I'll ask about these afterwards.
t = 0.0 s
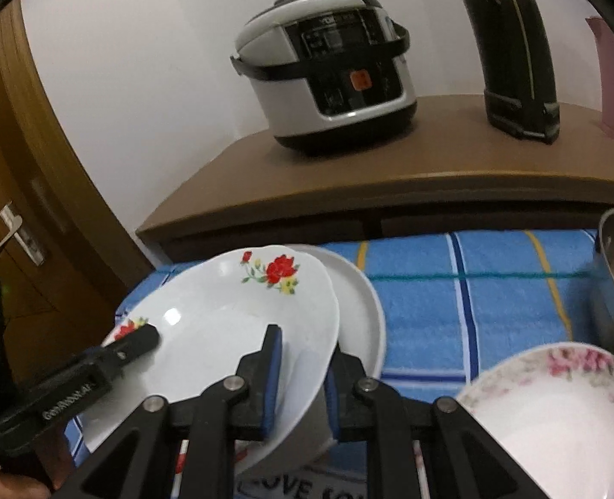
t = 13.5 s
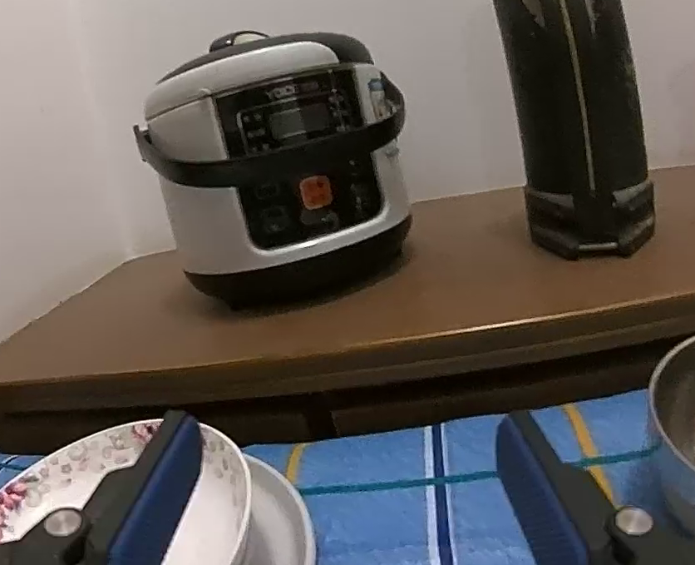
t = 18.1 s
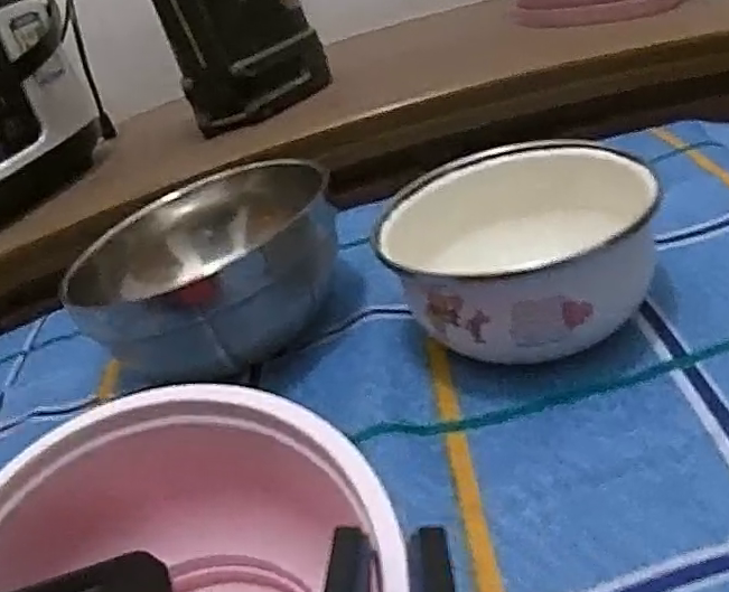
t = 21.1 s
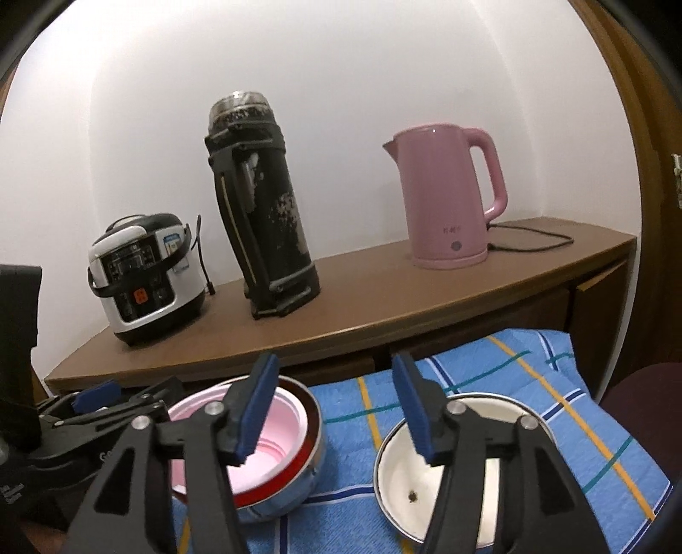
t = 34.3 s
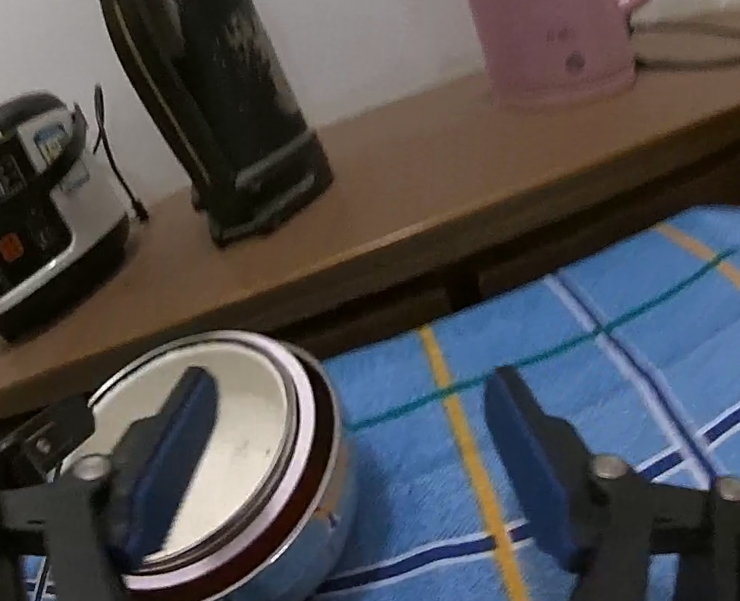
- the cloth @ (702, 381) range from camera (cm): 16
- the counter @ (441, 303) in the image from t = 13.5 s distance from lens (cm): 34
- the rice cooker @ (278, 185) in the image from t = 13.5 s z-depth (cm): 35
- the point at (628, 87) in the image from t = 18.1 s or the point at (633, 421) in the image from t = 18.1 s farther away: point at (628, 87) in the image from t = 18.1 s
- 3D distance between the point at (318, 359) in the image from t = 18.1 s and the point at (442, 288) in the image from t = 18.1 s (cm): 8
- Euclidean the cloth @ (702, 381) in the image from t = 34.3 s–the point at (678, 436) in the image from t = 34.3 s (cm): 3
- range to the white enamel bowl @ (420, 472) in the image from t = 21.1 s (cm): 14
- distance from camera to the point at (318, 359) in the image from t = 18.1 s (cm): 28
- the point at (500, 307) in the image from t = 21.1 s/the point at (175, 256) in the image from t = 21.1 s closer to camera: point at (500, 307) in the image from t = 21.1 s
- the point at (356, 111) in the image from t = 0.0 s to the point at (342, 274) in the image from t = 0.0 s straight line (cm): 18
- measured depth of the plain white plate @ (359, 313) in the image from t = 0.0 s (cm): 18
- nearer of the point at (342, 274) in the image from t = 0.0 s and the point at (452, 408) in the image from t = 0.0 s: point at (452, 408) in the image from t = 0.0 s
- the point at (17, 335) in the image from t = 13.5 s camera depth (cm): 48
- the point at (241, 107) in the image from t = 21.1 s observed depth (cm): 28
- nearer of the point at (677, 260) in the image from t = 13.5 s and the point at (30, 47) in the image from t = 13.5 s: point at (677, 260) in the image from t = 13.5 s
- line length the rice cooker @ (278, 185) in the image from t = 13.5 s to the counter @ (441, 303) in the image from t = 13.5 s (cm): 14
